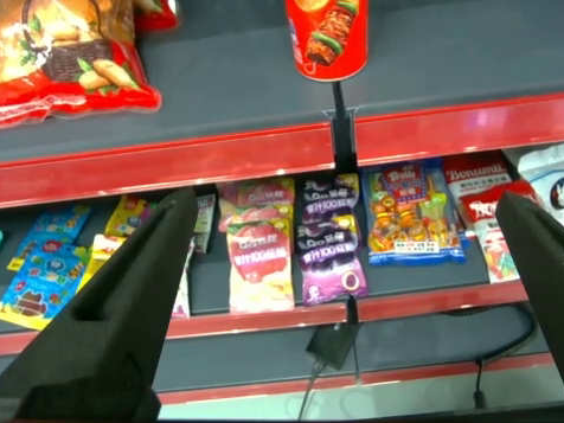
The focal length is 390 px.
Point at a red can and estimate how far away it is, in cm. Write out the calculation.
Location: (327, 21)
Endpoints: (292, 40), (366, 40)
Size in pixels = 366 - 292 = 74 px
Real size ~ 6.1 cm
Depth = focal length * real size / size in pixels = 390 * 6.1 / 74 = 32.1 cm
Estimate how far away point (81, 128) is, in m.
0.340
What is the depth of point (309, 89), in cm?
33.1
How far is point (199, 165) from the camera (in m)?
0.326
